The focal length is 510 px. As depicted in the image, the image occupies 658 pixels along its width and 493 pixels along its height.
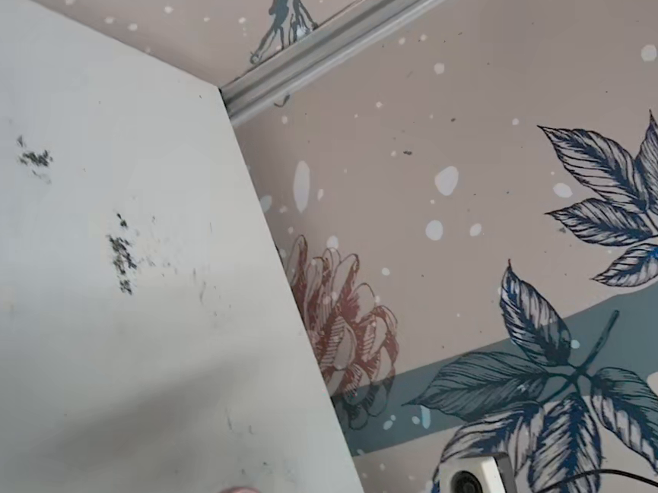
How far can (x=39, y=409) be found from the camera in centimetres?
30.3

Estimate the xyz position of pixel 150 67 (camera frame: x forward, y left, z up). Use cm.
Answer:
(56.3, 19.3, 17.9)

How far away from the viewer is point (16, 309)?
0.315 meters

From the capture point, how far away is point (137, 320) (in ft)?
1.326

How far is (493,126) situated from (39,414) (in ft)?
1.815

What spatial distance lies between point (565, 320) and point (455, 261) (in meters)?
0.145

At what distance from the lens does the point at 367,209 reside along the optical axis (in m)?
0.701

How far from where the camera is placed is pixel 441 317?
2.186 feet

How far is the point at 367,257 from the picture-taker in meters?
0.703

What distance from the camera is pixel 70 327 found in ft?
1.131

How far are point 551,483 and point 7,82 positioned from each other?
0.682 meters

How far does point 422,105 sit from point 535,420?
1.301 feet

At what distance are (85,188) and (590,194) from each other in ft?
1.738

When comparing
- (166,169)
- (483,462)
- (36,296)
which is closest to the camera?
(483,462)

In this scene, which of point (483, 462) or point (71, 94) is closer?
point (483, 462)

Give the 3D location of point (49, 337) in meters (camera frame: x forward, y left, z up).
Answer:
(0.328, 0.180, -0.055)

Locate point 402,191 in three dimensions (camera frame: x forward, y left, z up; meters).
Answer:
(0.682, -0.096, 0.067)

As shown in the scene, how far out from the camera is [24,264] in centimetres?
33.3

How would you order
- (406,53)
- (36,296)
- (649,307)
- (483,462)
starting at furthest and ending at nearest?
1. (406,53)
2. (649,307)
3. (36,296)
4. (483,462)

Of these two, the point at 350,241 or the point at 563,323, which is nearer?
the point at 563,323

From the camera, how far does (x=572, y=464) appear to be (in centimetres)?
61.3

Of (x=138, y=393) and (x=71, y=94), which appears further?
(x=71, y=94)

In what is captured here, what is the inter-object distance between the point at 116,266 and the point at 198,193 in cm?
16.7
